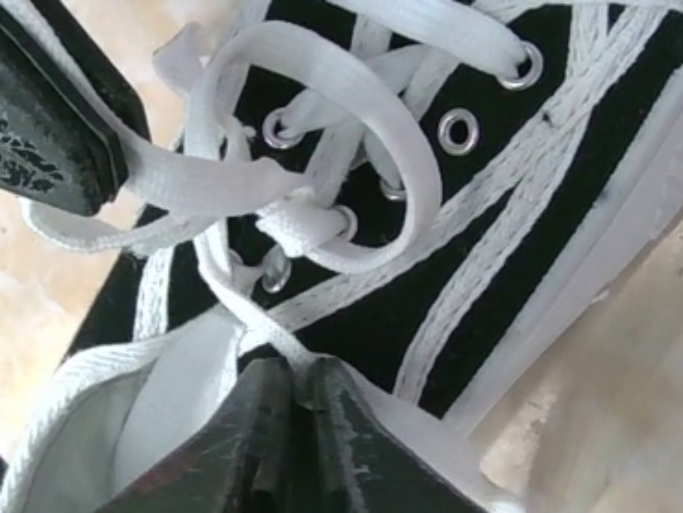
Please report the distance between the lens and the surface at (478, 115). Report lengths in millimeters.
144 millimeters.
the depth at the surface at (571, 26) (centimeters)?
13.5 centimeters.
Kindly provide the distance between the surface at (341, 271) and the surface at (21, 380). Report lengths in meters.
0.190 meters.
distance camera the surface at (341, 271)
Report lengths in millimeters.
145 millimeters.
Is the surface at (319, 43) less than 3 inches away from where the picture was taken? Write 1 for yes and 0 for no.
0
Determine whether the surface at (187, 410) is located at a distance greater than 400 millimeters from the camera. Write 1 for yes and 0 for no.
0
